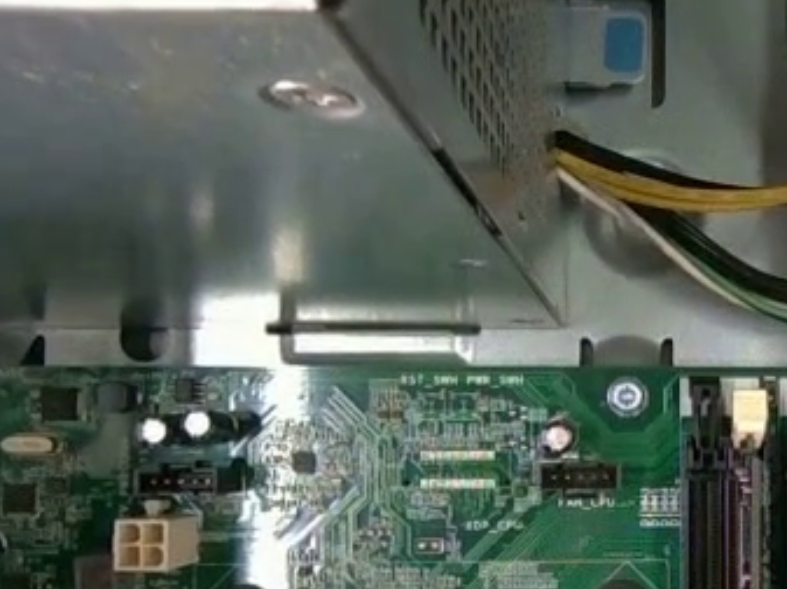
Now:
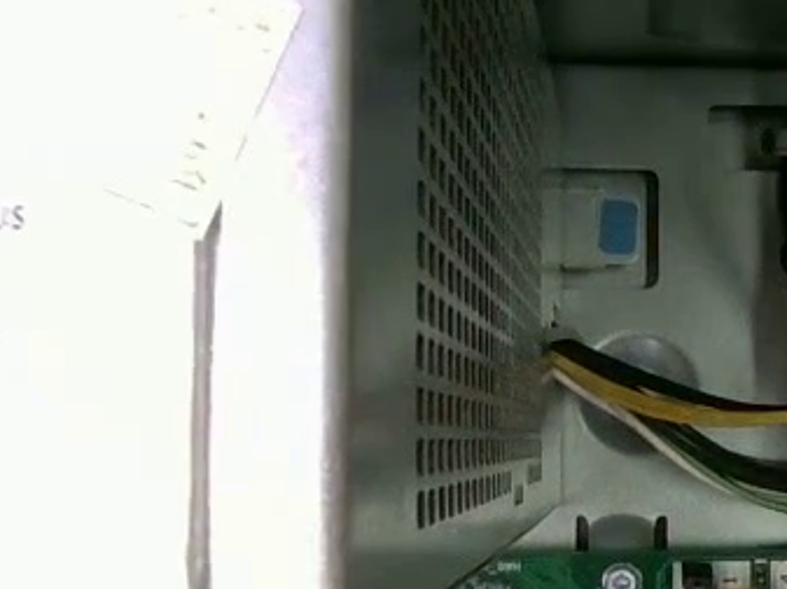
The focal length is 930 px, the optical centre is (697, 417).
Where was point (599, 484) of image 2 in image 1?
[603, 308]
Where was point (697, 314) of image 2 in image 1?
[704, 135]
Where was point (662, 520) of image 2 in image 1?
[668, 342]
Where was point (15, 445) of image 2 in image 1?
out of view
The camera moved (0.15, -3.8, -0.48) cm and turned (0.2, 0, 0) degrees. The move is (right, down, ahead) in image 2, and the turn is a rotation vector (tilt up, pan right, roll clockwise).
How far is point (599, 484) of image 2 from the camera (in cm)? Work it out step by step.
Match in image 1: (603, 308)
Lens distortion: small
Without the rotation = (603, 308) rotated by (-0.2, 0, 0) degrees = (603, 311)
Disparity in y = 311 - 484 = -173 px
Pixels from centre = 311 - 417 = -106 px
Depth = (focal length * move down - pixels from centre * move ahead) / disparity = (930 * (-3.8) - (-106) * (-0.48)) / (-173) = (-3534 - 50.88) / (-173) = -3584.88 / (-173) = 20.7 cm
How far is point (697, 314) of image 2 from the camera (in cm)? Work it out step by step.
Match in image 1: (704, 135)
Lens distortion: small
Without the rotation = (704, 135) rotated by (-0.2, 0, 0) degrees = (704, 139)
Disparity in y = 139 - 314 = -175 px
Pixels from centre = 139 - 417 = -278 px
Depth = (focal length * move down - pixels from centre * move ahead) / disparity = (930 * (-3.8) - (-278) * (-0.48)) / (-175) = (-3534 - 133.44) / (-175) = -3667.44 / (-175) = 21.0 cm
